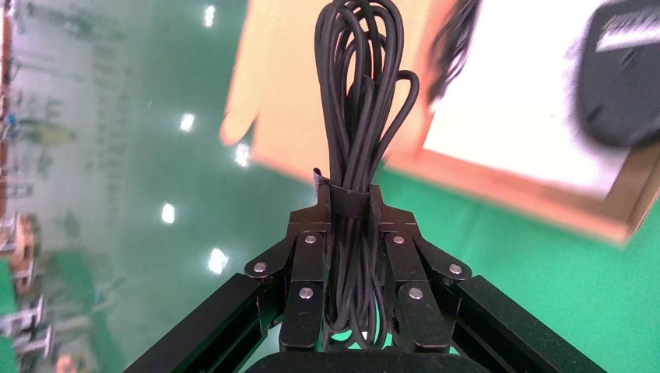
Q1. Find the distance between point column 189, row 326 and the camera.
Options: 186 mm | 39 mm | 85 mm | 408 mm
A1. 85 mm

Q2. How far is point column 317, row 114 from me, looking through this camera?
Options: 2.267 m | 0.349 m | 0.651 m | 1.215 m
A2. 0.349 m

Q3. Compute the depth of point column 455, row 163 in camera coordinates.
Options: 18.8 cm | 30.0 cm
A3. 30.0 cm

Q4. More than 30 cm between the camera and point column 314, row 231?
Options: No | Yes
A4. No

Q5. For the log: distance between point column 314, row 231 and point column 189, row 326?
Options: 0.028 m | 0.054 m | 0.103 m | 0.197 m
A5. 0.054 m

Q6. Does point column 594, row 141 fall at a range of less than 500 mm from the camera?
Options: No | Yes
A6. Yes

